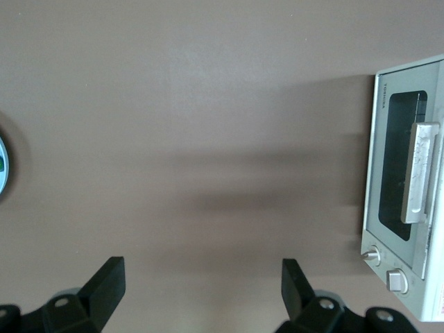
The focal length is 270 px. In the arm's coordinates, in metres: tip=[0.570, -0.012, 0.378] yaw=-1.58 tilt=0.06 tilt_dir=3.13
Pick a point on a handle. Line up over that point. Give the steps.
Handle: pixel (421, 172)
Going straight down, the gripper lands at: (221, 157)
Gap right in the image ≈ 0.260 m
Gap up in the image ≈ 0.006 m (measured in the arm's xy plane; from this camera angle, the point appears below the landing spot)
Image right, in the arm's axes = (cos(yaw), sin(yaw)) = (cos(-1.58), sin(-1.58)) = (-0.009, -1.000)
Image up, in the arm's axes = (-sin(yaw), cos(yaw)) = (1.000, -0.009)
Move = gap right × image right + gap up × image up = 0.260 × (-0.009, -1.000) + 0.006 × (1.000, -0.009) = (0.004, -0.260) m
Goal = tip + move = (0.570, -0.012) + (0.004, -0.260) = (0.574, -0.272) m
Distance to move = √(0.004² + (-0.260)²) = 0.260 m
Lined up before moving (within 0.02 m)? 0.260 ≥ 0.02, so no
